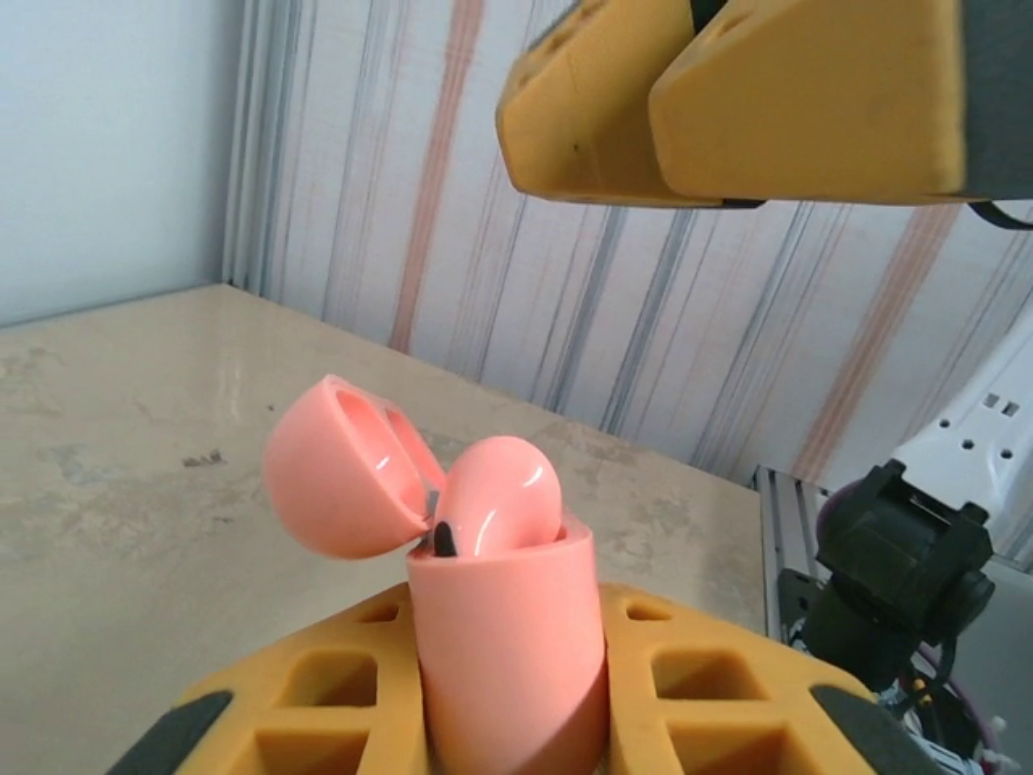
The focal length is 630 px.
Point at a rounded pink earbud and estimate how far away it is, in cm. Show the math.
Location: (501, 501)
Opposite edges: (438, 501), (560, 487)
Span in pixels = √((560 − 438)² + (501 − 487)²) = 123 px
True span ≈ 1.4 cm
Depth = focal length × true span / span in pixels = 630 × 1.4 / 123 = 7.2 cm
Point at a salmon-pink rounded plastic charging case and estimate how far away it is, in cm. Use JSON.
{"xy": [510, 645], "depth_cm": 6.1}
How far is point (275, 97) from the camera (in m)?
0.79
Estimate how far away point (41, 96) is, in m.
0.61
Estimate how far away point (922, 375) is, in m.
0.65
